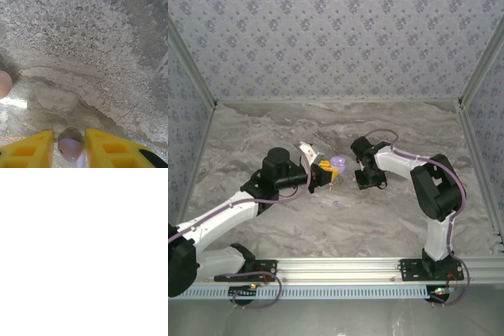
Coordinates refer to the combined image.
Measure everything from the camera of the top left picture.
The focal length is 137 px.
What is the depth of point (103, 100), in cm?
8.4
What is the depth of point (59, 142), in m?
0.09
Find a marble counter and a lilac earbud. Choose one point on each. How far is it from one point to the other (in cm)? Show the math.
Marble counter: at (102, 52), depth ≈ 7.4 cm
Lilac earbud: at (70, 149), depth ≈ 8.8 cm
Difference across the image ≈ 6.2 cm
Depth difference = 8.8 - 7.4 = 1.4 cm
Total distance = √(difference across the image² + depth difference²) = √(6.2² + 1.4²) = 6.4 cm
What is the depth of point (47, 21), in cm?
6.9
